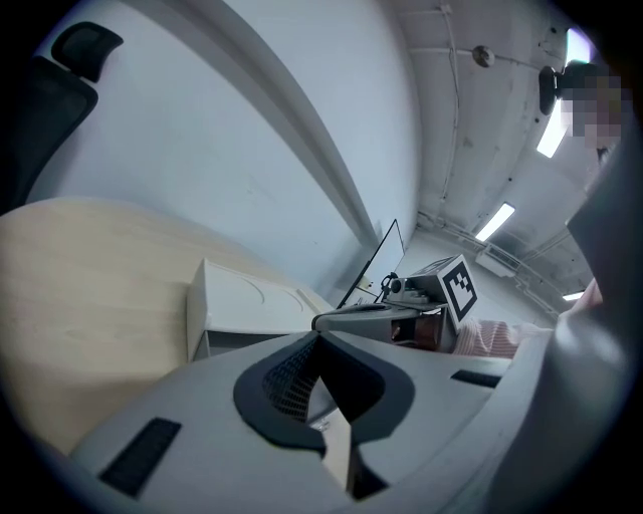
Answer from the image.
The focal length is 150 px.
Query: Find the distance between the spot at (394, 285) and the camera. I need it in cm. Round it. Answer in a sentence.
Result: Seen from the camera, the spot at (394, 285) lies at a depth of 20 centimetres.
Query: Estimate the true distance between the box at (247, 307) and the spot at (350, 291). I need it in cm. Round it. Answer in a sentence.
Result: distance from the box at (247, 307) to the spot at (350, 291) is roughly 138 centimetres
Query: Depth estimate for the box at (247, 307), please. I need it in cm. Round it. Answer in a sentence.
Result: The box at (247, 307) lies at roughly 19 centimetres from the camera.
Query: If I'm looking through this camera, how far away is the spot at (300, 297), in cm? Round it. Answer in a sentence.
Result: The spot at (300, 297) appears at a camera distance of 34 centimetres.
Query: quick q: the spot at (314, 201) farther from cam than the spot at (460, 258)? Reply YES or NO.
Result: YES.
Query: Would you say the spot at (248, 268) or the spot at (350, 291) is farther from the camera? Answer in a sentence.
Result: Of the spot at (248, 268) and the spot at (350, 291), the more distant from the viewpoint is the spot at (350, 291).
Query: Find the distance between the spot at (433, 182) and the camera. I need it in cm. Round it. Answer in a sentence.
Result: The depth of the spot at (433, 182) is 209 centimetres.
